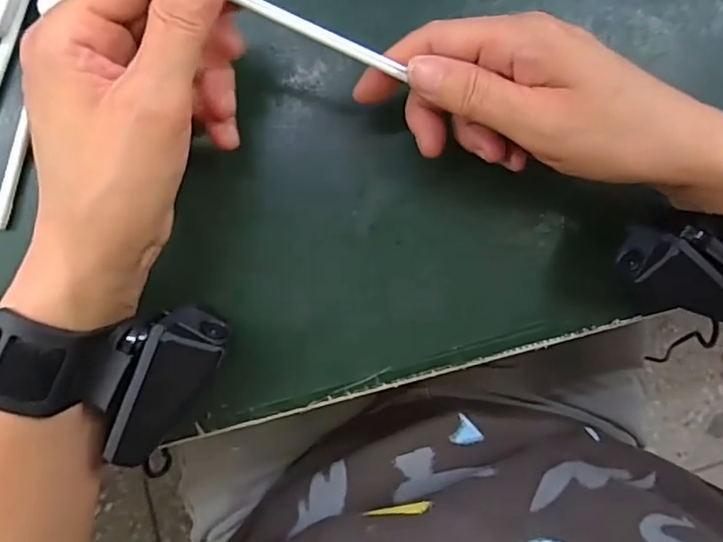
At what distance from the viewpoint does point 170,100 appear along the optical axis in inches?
8.02

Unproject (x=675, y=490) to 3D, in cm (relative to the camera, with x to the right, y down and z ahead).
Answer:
(17.3, 11.9, 31.2)

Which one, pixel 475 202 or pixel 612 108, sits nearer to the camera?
pixel 612 108

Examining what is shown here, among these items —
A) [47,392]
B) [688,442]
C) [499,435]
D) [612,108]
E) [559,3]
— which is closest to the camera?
[612,108]

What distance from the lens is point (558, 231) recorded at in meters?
0.293

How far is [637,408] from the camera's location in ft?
1.618

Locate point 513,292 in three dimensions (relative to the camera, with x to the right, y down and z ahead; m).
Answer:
(0.081, 0.010, 0.298)

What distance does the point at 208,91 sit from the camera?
24.0 cm

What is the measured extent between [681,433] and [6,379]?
1133 millimetres

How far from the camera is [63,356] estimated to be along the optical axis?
0.224 m

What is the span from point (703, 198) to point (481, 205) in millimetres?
104

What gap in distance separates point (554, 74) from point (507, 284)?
0.125 m

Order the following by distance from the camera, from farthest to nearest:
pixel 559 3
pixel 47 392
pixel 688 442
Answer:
pixel 688 442
pixel 559 3
pixel 47 392

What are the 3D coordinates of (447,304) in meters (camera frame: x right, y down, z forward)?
(0.046, 0.016, 0.294)

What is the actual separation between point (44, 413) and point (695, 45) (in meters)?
0.356

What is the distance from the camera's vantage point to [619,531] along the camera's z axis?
0.879 feet

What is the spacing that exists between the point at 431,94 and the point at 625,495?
22.2 cm

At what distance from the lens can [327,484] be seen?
0.394 metres

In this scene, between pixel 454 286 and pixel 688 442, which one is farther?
pixel 688 442

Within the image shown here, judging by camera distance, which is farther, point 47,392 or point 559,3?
point 559,3

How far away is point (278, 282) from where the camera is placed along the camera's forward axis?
0.962 feet

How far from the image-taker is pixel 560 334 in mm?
300

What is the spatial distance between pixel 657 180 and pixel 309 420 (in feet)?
1.056
